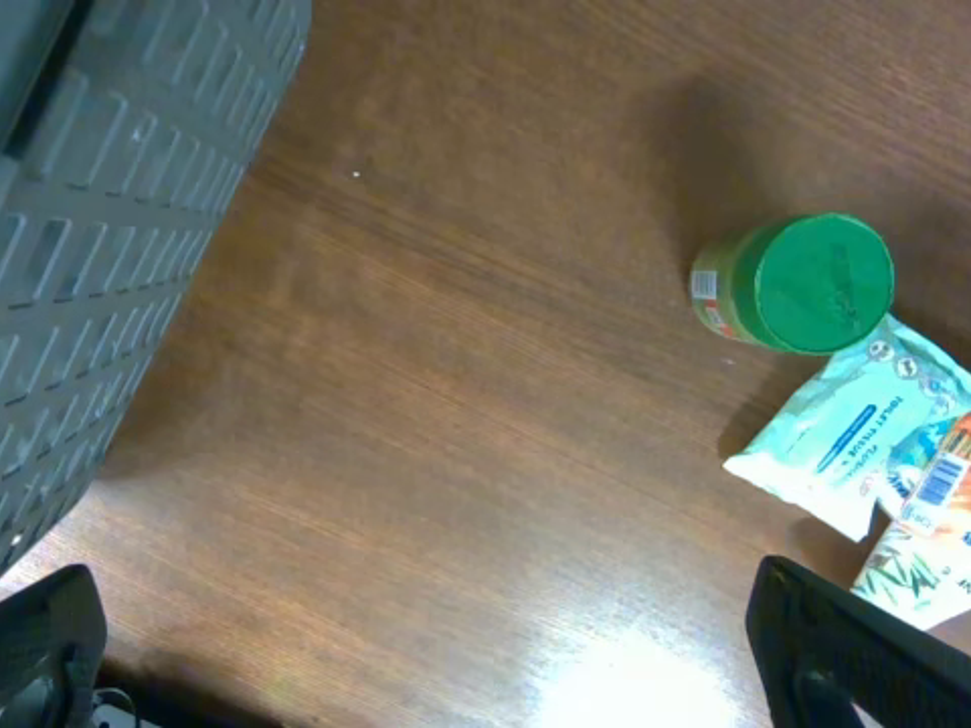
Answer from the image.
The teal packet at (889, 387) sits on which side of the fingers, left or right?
Right
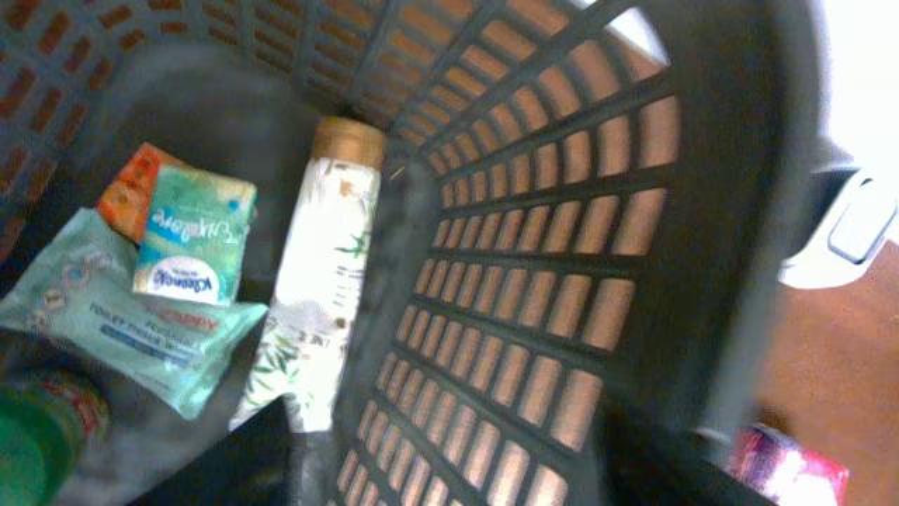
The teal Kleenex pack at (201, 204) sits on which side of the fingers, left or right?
Left
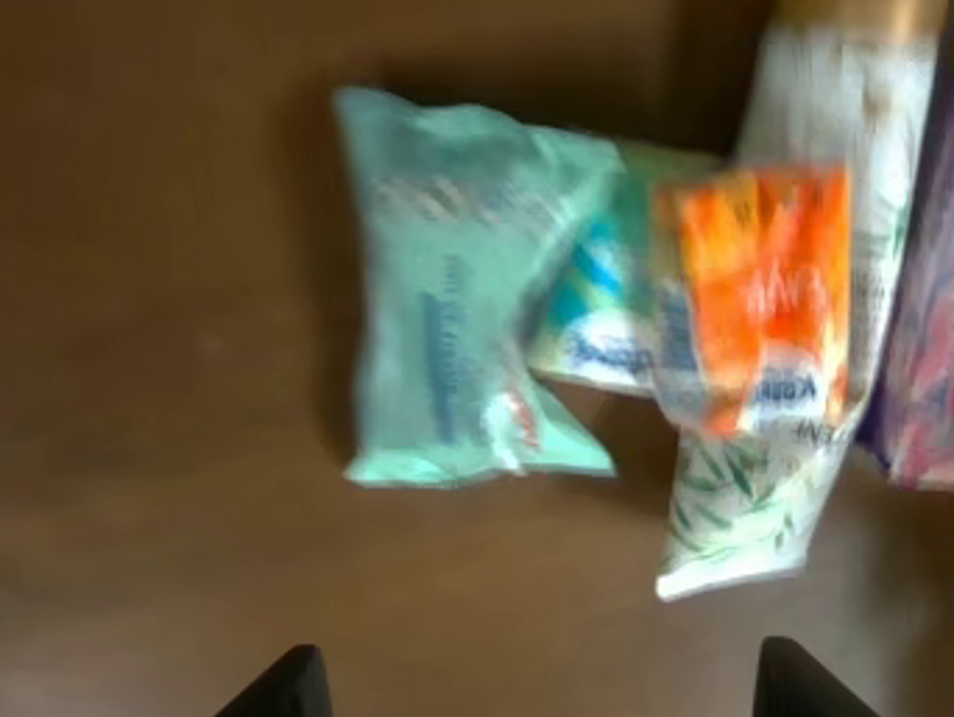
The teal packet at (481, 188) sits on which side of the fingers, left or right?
Left
